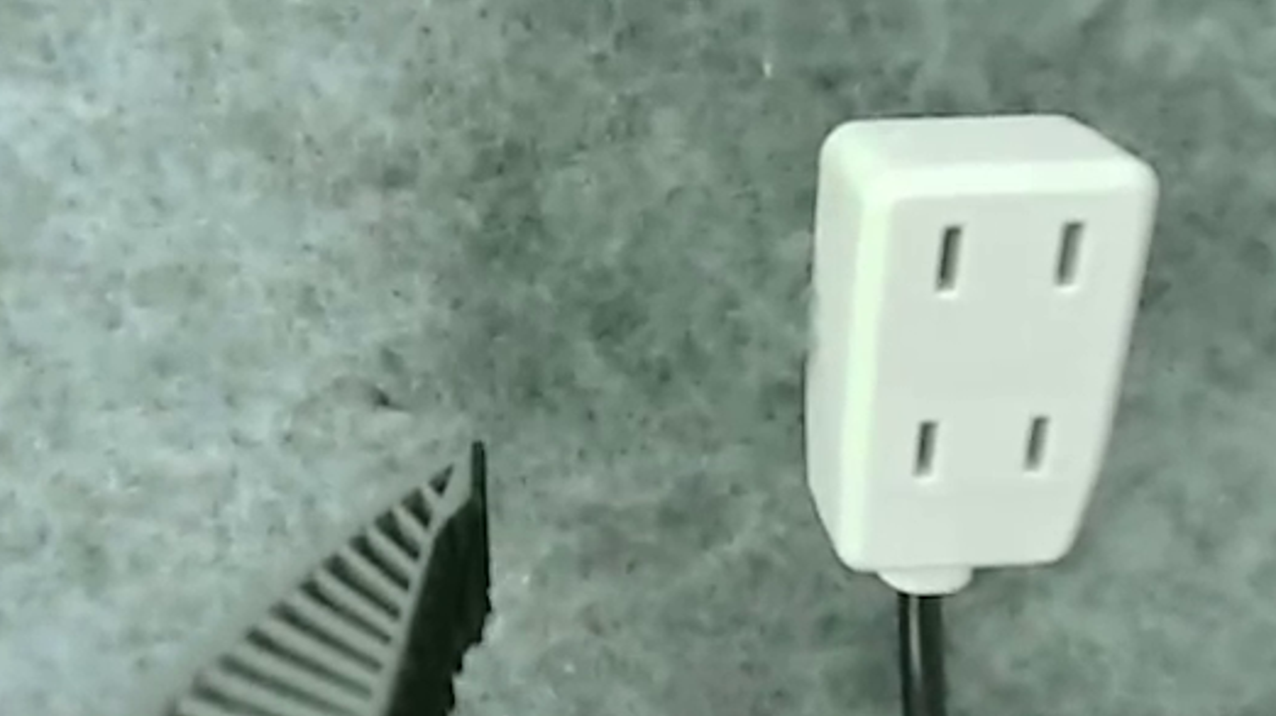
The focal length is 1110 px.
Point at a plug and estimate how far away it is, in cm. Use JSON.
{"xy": [981, 240], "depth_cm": 10.1}
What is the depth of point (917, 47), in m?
0.114
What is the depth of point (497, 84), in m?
0.113
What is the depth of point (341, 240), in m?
0.117
